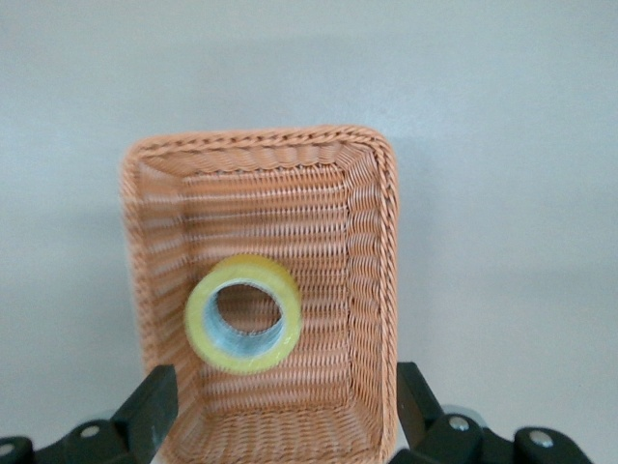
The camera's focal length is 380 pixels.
* **camera-nearest of the point at (x=357, y=255) and the point at (x=407, y=407):** The point at (x=407, y=407).
